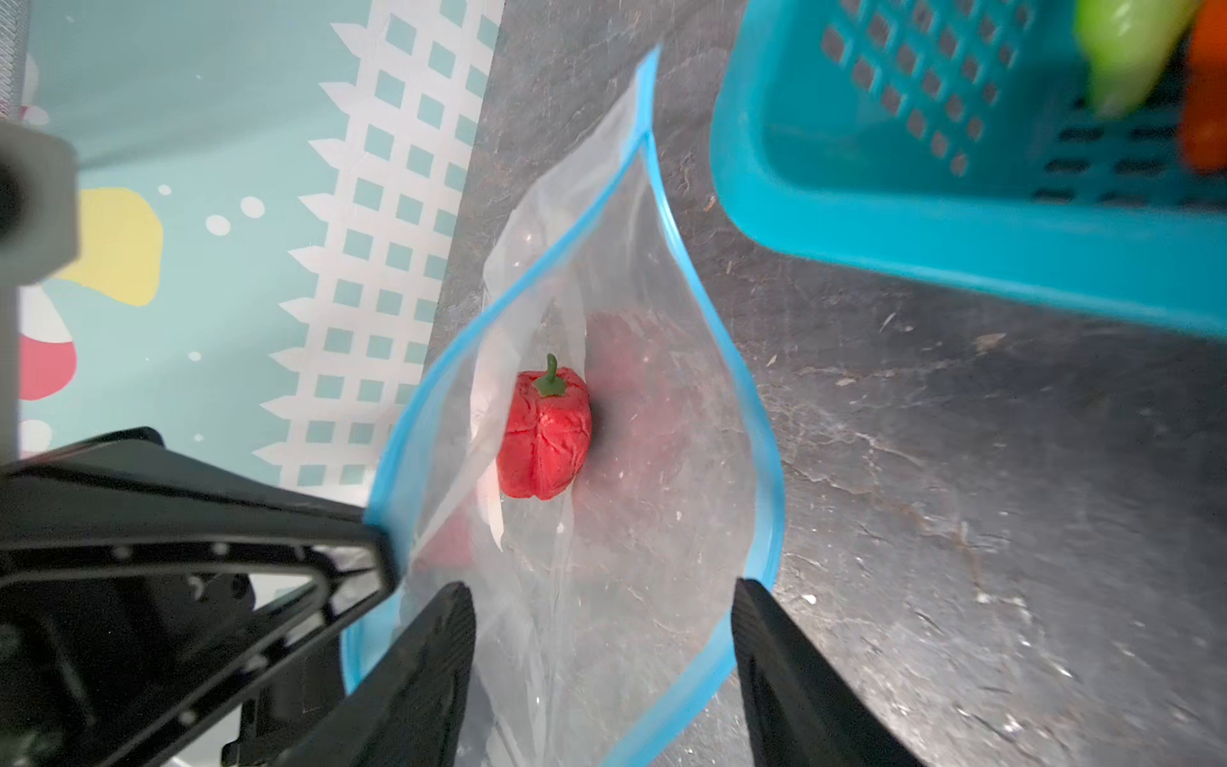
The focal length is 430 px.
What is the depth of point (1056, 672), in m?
0.126
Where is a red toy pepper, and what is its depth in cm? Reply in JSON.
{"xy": [547, 438], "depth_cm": 25.4}
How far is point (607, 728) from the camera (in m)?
0.251
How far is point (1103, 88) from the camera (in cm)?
12.0
